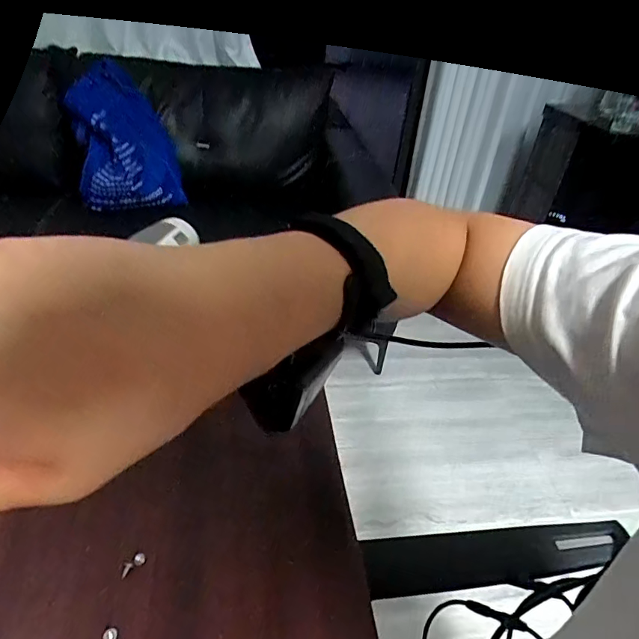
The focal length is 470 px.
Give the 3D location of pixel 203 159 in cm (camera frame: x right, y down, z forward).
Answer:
(-39.7, -54.8, 161.9)

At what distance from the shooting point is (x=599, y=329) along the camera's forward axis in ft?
0.815

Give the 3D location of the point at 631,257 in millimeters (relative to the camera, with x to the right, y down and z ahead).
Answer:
(162, -32, 245)

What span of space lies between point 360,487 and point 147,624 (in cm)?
104.7

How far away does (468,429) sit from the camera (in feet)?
4.665

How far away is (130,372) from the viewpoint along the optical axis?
134mm

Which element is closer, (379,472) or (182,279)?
(182,279)

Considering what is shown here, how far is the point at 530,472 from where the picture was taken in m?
1.343

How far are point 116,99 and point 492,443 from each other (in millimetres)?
1440

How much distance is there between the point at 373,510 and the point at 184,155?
4.244 feet

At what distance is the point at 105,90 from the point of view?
49.84 inches

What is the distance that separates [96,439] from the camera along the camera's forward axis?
5.26 inches

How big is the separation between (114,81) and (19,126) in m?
0.332

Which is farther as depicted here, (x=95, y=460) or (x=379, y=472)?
(x=379, y=472)

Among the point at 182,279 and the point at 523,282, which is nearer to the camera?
the point at 182,279

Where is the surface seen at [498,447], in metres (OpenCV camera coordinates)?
(0.525, 0.374, 1.382)

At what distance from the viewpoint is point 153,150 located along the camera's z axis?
1.384m

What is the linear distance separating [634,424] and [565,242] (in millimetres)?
106

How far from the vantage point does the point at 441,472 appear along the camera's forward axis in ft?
4.368

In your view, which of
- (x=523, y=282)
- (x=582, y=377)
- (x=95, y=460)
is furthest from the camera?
(x=523, y=282)

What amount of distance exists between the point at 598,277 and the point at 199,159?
158.0 centimetres

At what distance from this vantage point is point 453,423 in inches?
56.58

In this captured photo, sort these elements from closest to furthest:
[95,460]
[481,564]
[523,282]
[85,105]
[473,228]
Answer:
[95,460] → [523,282] → [473,228] → [481,564] → [85,105]
